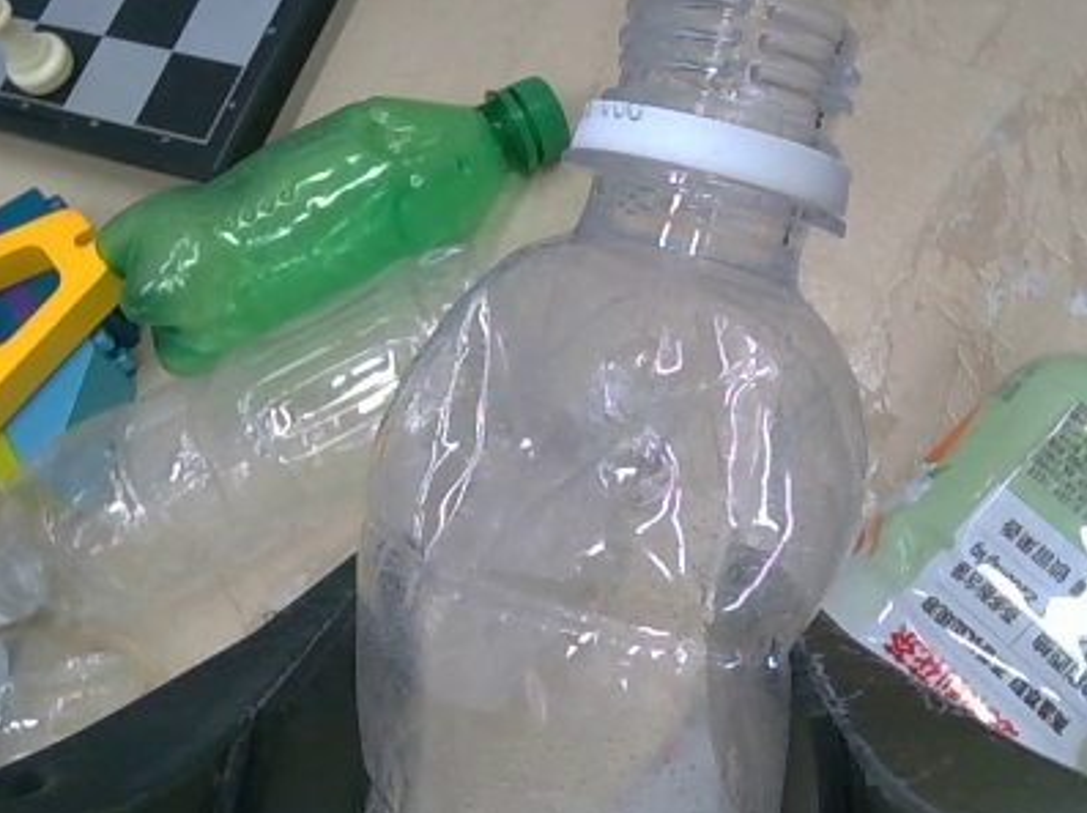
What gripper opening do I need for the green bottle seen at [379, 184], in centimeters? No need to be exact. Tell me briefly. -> Probably around 5 centimetres.
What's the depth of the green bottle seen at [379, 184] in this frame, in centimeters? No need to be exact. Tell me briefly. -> It's about 35 centimetres away.
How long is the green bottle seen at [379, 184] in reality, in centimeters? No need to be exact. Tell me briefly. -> 16 centimetres or so.
